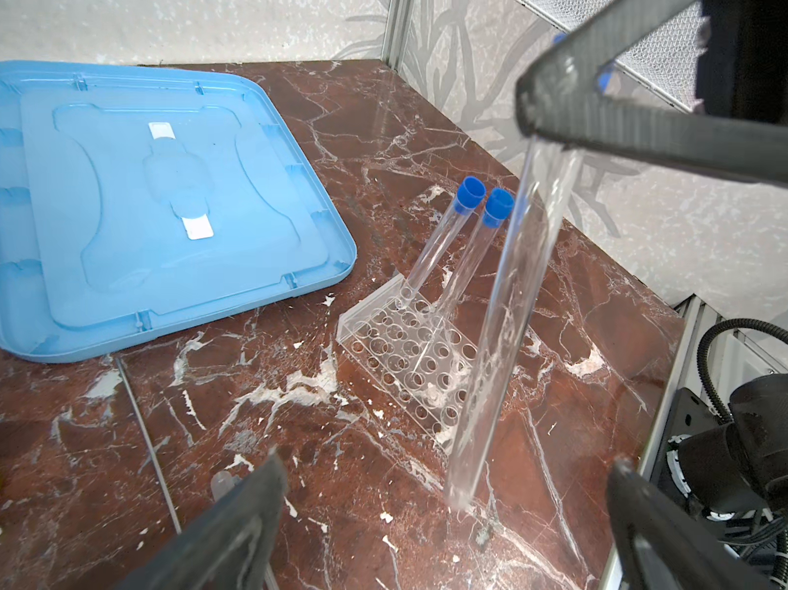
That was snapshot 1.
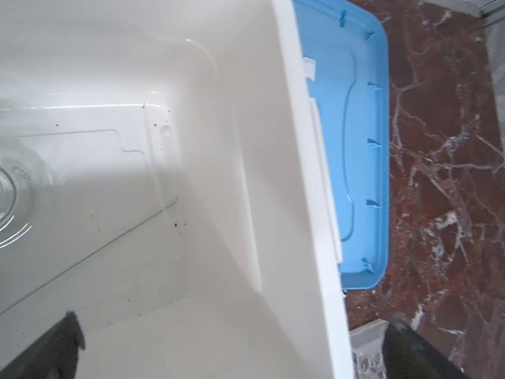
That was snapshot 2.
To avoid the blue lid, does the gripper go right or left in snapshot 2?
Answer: Left
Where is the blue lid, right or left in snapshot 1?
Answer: Left
